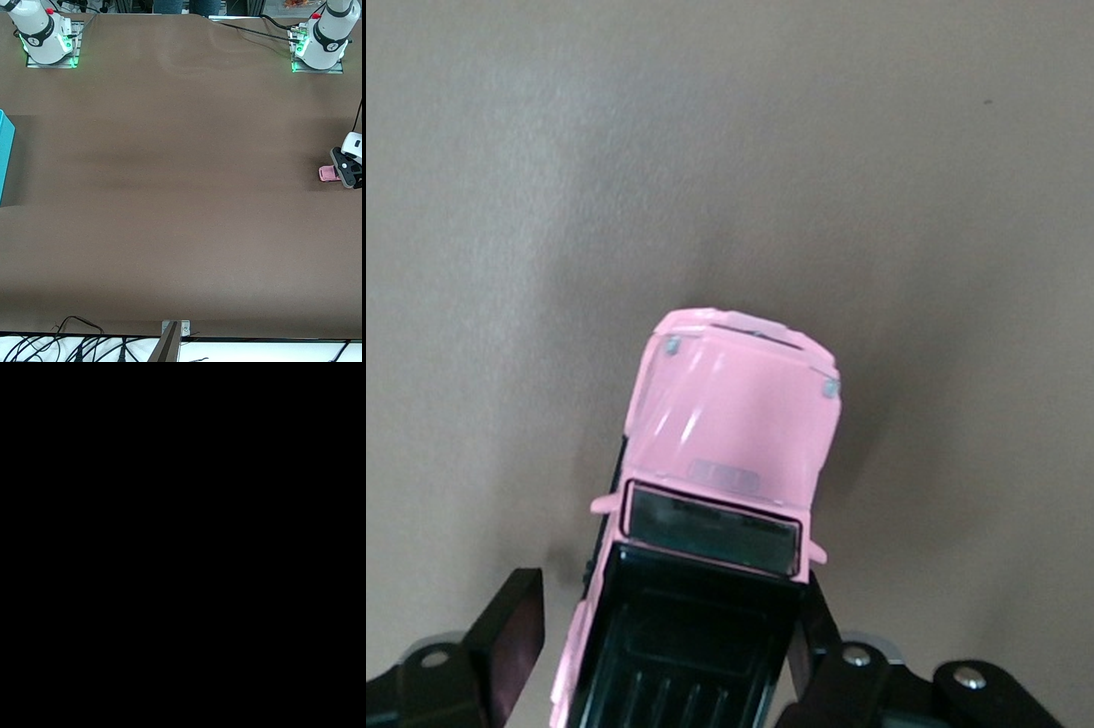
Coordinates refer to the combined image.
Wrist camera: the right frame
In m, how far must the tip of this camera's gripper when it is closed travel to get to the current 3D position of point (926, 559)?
0.078

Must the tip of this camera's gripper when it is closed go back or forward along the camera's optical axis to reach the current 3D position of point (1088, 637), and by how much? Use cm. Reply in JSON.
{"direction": "forward", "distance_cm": 2.4}

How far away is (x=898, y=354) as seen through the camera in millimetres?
166

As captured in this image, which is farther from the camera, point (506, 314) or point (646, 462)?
point (506, 314)

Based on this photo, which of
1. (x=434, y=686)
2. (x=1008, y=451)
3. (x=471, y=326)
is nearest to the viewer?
(x=434, y=686)

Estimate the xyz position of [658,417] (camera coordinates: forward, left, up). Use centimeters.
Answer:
(13.1, 1.6, -1.2)

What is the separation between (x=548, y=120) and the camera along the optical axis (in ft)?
0.477

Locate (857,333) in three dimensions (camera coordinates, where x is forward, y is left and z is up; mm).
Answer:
(164, -35, 9)

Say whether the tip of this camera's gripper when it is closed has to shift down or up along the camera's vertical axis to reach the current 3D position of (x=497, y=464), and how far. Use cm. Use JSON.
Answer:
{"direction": "up", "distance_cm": 3.7}

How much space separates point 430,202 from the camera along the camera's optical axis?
0.145 metres

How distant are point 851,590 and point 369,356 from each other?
0.492 ft

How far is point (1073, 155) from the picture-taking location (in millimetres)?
164

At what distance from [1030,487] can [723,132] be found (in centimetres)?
13.5

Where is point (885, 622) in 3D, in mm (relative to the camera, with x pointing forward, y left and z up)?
(178, -47, -78)

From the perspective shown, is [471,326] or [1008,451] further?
[1008,451]

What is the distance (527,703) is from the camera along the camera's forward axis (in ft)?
0.551

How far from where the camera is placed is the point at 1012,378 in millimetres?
171

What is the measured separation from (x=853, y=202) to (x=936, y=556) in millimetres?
106

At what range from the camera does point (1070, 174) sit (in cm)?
16.5

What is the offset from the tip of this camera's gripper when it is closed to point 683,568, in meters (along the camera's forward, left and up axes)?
(-0.044, -0.009, 0.022)

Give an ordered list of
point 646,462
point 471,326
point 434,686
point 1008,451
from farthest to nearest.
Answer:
point 1008,451
point 471,326
point 646,462
point 434,686

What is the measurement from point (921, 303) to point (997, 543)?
0.077 meters

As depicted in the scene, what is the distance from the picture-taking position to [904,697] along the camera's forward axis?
107mm

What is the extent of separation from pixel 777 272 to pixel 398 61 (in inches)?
4.23

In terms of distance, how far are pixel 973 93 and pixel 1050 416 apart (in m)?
0.093

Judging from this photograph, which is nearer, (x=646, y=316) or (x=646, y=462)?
(x=646, y=462)

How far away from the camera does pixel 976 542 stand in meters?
0.178
